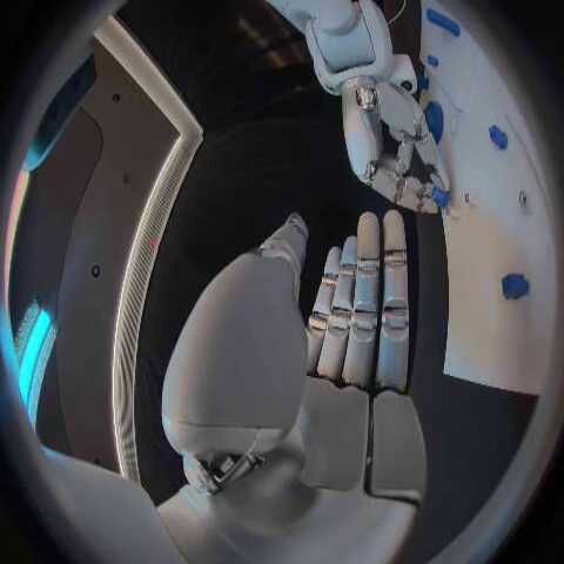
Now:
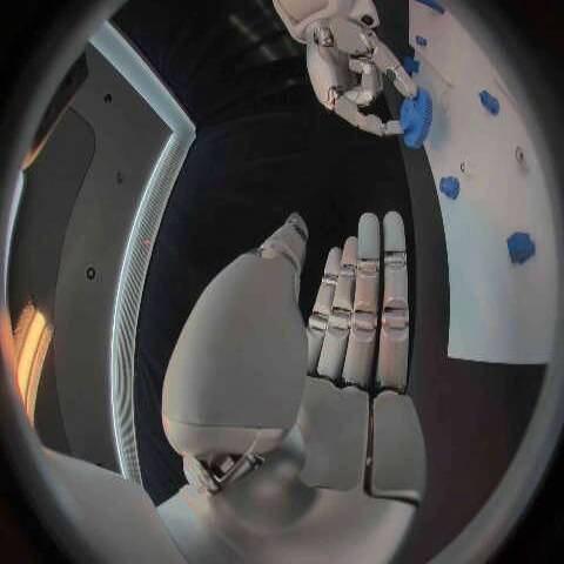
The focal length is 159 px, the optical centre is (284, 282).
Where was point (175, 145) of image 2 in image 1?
[182, 147]
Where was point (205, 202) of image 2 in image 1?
[210, 205]
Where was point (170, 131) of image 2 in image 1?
[178, 133]
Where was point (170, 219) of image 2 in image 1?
[176, 220]
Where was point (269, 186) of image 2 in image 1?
[275, 192]
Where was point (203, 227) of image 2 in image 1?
[209, 230]
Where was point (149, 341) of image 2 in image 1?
[152, 340]
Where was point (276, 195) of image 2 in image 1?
[282, 202]
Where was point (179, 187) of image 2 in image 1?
[185, 189]
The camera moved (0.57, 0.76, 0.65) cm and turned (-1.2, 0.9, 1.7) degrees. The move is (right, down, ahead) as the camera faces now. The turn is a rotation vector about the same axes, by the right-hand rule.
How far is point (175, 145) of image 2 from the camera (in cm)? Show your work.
Match in image 1: (182, 147)
Lens distortion: too large to triangulate
Depth ≈ 99.0 cm
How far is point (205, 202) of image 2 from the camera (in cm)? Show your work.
Match in image 1: (210, 205)
Lens distortion: too large to triangulate
Depth ≈ 78.3 cm
